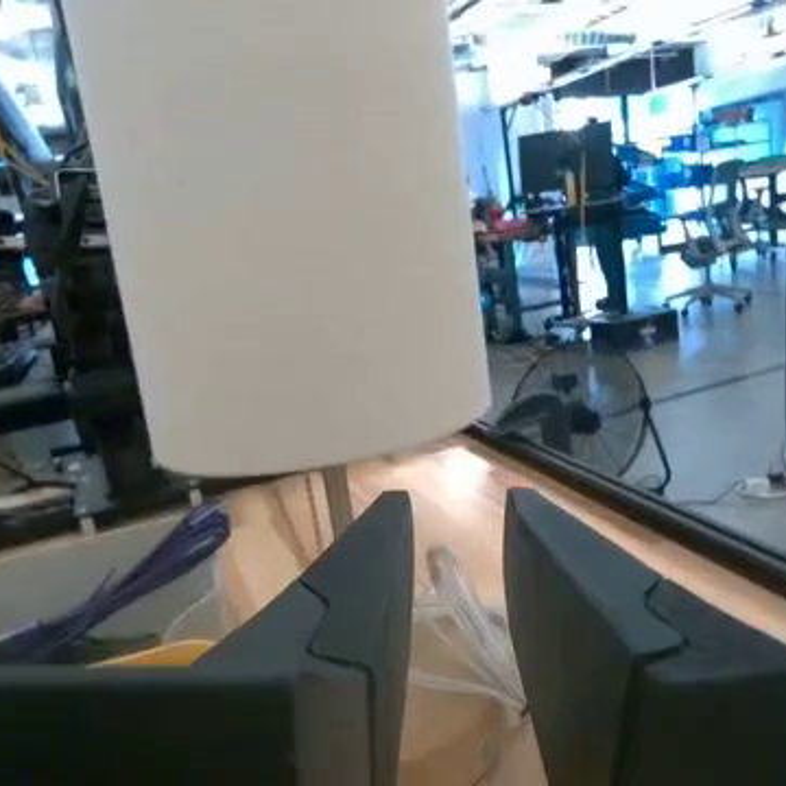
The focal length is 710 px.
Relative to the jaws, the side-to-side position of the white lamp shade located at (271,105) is 5.3 centimetres left.
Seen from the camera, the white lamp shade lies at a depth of 24.3 centimetres.
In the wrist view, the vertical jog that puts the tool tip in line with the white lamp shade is 6.5 centimetres up.
